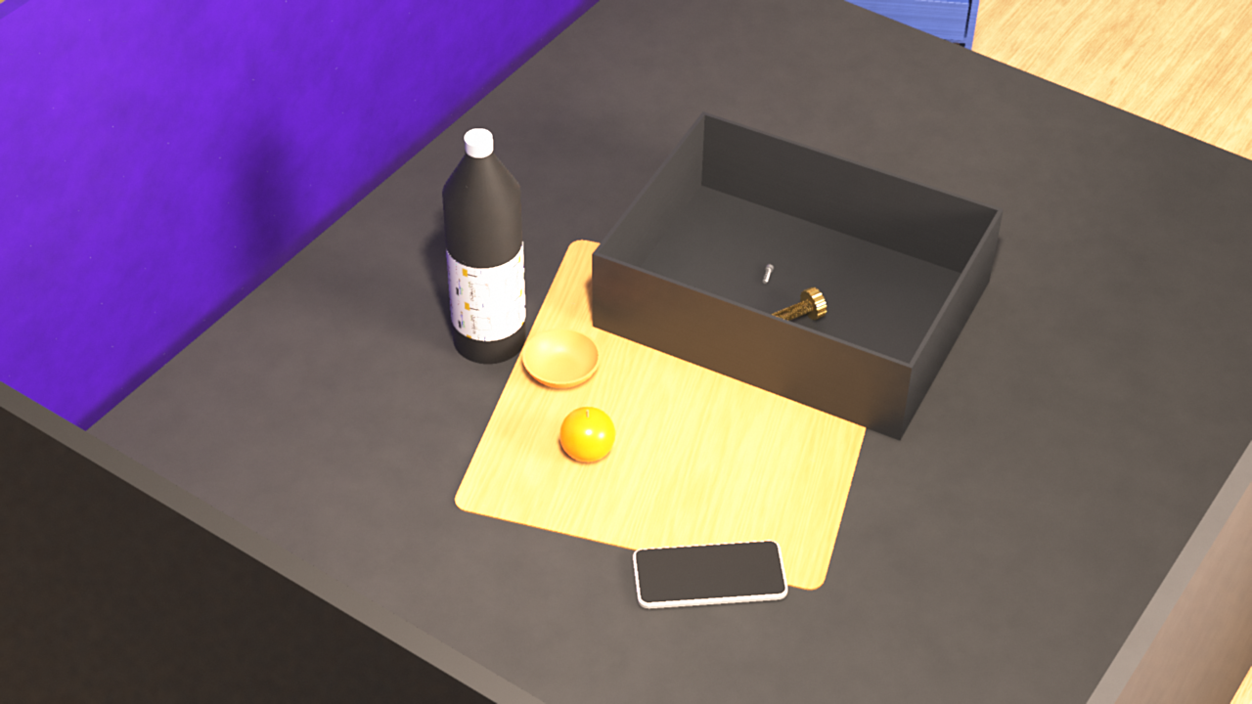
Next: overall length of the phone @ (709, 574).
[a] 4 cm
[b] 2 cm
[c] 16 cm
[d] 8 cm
c
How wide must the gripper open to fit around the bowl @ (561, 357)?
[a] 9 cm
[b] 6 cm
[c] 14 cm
a
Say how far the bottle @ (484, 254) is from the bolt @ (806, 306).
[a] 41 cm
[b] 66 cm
a
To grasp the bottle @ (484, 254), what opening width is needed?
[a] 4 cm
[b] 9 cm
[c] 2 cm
b
